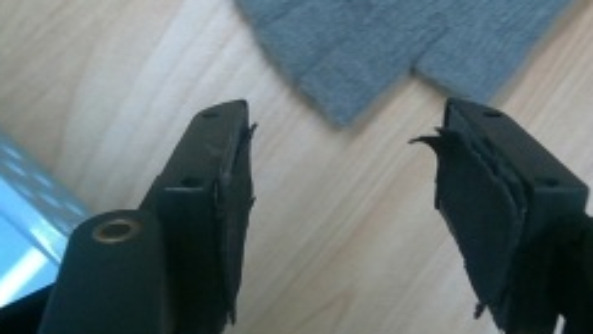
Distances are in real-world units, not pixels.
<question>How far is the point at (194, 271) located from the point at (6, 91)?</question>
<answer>15.8 cm</answer>
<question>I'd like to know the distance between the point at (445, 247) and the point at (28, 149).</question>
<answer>15.3 cm</answer>
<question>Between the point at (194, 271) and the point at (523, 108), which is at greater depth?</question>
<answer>The point at (523, 108)</answer>
